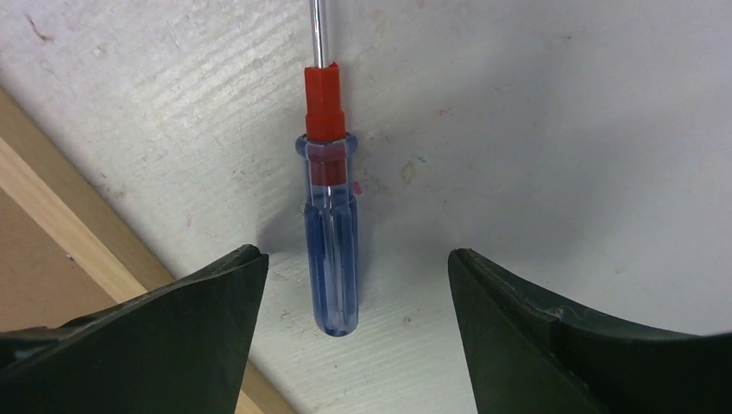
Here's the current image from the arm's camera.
**Question:** How distant is the blue-handled screwdriver located at (x=331, y=241) from the point at (x=113, y=330) in inches? Number only.
**Answer:** 3.0

**Question:** Let me know the depth of the point at (x=293, y=165). Report lengths in inches. Number only.
**Answer:** 5.5

**Question:** Compare the depth of the point at (x=113, y=330) and the blue-handled screwdriver located at (x=331, y=241); which is closer to the camera?
**Answer:** point at (x=113, y=330)

**Question:** Can you tell if the point at (x=148, y=374) is closer to the camera than the point at (x=407, y=21)?
**Answer:** yes

**Question:** What depth does the camera see the point at (x=487, y=379) at in inches? Number only.
**Answer:** 4.2

